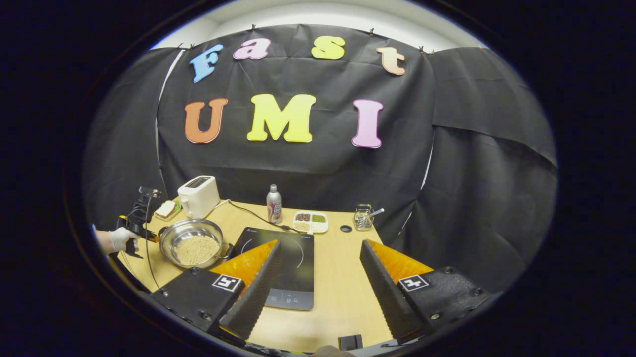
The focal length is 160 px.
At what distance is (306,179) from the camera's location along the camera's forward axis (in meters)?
0.879

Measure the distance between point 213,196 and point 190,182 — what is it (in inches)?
6.51

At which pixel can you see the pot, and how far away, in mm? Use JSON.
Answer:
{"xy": [194, 243], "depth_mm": 408}

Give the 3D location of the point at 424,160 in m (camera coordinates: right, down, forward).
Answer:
(0.610, -0.141, 0.781)

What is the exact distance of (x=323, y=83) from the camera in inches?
27.58

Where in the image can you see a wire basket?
(364,217)

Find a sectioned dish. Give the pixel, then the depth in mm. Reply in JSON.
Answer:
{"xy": [310, 221], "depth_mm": 699}

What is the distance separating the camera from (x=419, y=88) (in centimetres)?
65.0

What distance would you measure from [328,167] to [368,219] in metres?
0.380

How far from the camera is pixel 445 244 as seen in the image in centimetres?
56.8

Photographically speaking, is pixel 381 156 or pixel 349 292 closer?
pixel 349 292

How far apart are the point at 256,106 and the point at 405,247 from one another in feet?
4.420

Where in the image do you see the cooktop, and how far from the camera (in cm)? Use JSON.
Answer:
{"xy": [288, 265], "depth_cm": 40.2}

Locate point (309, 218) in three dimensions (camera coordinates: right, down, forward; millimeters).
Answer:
(-47, 194, 725)

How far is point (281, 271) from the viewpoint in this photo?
375mm

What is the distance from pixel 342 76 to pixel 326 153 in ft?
1.695

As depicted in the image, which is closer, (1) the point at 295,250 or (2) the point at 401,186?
(1) the point at 295,250

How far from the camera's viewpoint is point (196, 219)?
0.463 m

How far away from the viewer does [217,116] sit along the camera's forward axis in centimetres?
71.6

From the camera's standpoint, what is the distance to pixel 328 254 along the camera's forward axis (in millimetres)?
511

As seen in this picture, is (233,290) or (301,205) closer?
(233,290)
